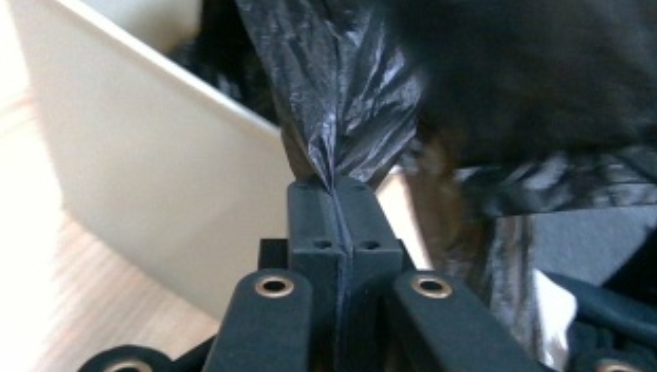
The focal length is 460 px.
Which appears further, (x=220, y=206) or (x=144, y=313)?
(x=144, y=313)

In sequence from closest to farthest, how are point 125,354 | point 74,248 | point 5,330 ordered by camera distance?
1. point 125,354
2. point 5,330
3. point 74,248

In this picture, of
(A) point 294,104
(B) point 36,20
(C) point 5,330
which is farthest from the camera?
(C) point 5,330

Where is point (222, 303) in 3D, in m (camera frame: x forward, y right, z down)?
(0.212, -0.050, 0.055)

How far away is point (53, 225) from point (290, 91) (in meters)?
0.185

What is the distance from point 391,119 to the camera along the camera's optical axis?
135mm

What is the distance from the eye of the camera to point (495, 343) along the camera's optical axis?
6.3cm

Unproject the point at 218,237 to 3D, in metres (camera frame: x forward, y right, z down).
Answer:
(0.177, -0.043, 0.020)

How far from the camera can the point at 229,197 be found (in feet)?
0.511

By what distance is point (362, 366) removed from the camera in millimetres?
84

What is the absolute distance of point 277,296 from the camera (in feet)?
0.234

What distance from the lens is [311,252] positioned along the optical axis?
0.080 metres

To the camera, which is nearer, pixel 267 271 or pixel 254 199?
pixel 267 271

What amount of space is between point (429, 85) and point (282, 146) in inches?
2.29

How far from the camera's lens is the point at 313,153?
106mm

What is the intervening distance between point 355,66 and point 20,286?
0.189 m

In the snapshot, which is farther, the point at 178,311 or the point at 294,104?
the point at 178,311

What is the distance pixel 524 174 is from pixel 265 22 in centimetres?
8.4

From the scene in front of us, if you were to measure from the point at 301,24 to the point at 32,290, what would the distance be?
0.603 feet

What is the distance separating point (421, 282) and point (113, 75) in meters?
0.112

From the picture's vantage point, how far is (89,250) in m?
0.226

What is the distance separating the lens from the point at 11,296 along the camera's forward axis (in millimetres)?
199

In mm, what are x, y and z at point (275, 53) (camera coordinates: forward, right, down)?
(110, -13, -31)
